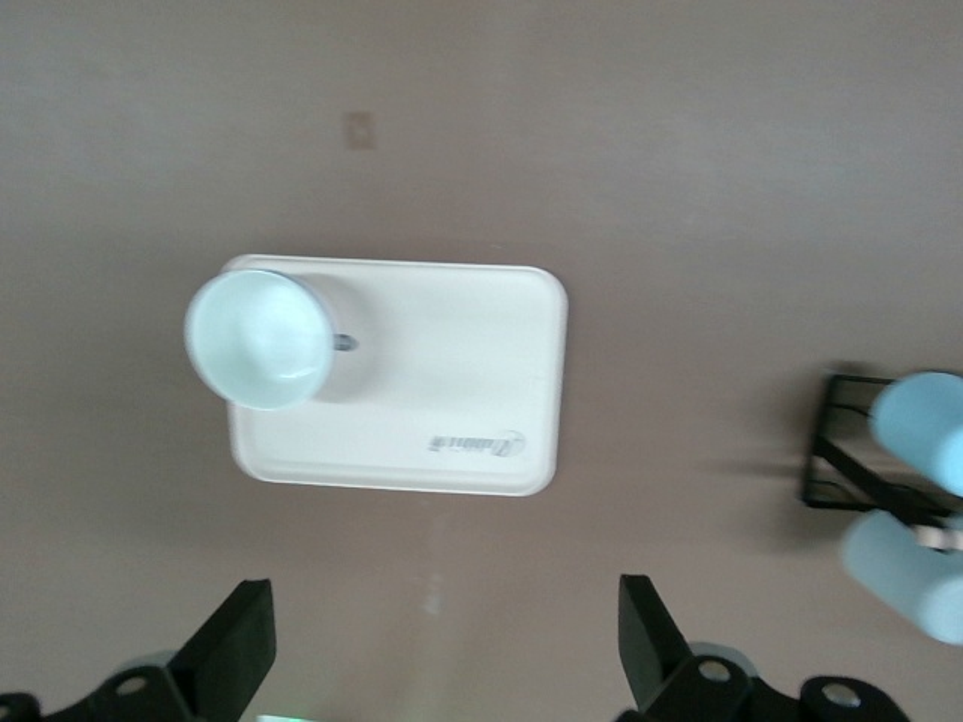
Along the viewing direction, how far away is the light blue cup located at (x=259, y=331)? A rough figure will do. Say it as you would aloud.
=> Fifty-two centimetres.
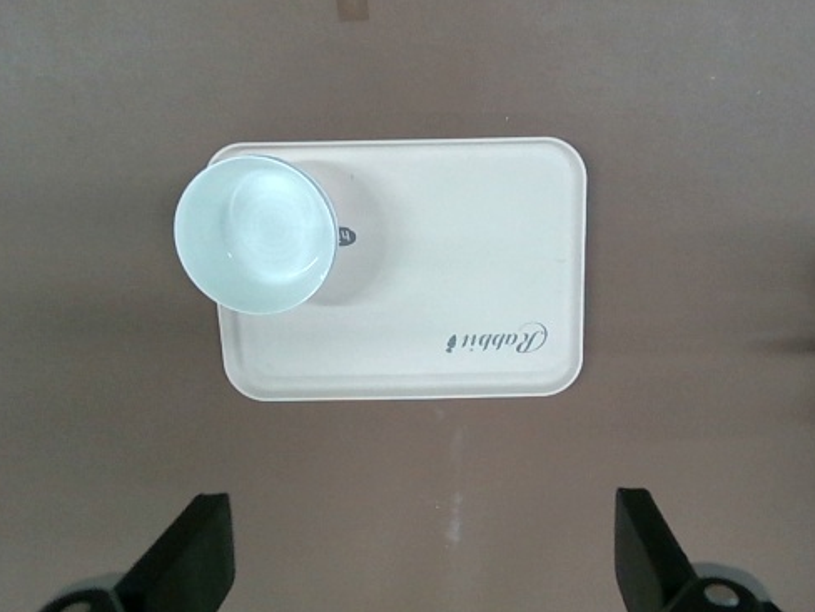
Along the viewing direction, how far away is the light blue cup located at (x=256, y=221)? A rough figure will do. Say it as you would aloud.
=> Fifty-two centimetres.
